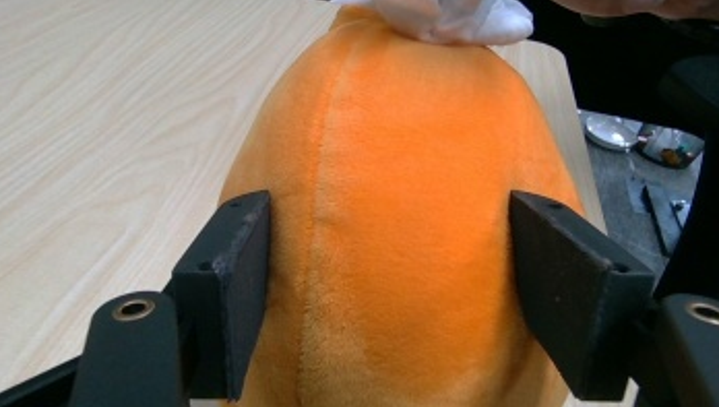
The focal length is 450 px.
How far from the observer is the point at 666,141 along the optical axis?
1.516 meters

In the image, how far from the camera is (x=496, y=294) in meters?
0.090

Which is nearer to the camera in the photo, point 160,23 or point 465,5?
point 465,5

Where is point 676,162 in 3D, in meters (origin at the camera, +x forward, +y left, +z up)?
(1.495, -1.048, 0.137)

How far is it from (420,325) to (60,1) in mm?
453

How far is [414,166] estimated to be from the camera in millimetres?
90

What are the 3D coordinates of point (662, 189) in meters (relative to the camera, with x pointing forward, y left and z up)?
(1.396, -0.933, 0.045)

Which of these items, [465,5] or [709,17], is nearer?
[465,5]

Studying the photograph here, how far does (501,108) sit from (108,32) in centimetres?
35.6

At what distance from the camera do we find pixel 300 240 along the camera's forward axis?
8.7cm

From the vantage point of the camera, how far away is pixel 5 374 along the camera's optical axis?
0.152 metres

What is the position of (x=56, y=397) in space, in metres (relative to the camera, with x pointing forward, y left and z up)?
(0.061, 0.042, -0.027)

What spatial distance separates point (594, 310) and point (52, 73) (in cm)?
34.7

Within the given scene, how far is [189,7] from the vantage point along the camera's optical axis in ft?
1.310

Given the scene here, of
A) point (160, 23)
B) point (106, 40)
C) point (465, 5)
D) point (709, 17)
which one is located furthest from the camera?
point (160, 23)

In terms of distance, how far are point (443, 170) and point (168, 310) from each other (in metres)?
0.057

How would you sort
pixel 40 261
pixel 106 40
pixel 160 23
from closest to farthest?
pixel 40 261 < pixel 106 40 < pixel 160 23

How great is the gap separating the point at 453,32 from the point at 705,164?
331 millimetres

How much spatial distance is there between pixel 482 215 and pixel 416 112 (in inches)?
1.00

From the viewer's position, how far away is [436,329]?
0.274 feet

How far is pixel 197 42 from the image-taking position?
0.351 metres

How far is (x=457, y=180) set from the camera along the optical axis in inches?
3.61
